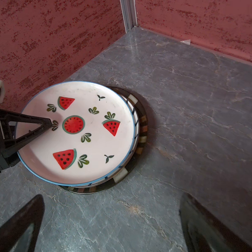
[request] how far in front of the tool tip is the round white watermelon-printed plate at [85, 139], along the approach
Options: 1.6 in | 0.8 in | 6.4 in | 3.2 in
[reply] 6.4 in
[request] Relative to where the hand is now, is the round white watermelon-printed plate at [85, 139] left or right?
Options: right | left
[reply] left
